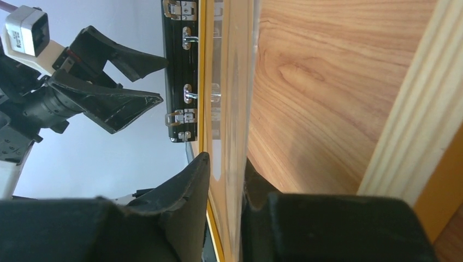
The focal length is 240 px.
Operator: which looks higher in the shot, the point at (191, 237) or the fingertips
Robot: In the shot, the fingertips appear higher than the point at (191, 237).
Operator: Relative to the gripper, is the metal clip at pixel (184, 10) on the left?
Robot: Yes.
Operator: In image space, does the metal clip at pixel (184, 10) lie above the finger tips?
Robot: Yes.
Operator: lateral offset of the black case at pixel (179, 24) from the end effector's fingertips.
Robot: My estimate is 0.077 m to the left.
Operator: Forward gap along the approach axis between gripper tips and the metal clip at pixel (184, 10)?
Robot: 0.306 m along the approach axis.
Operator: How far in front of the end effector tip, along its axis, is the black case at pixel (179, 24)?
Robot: 0.298 m ahead.
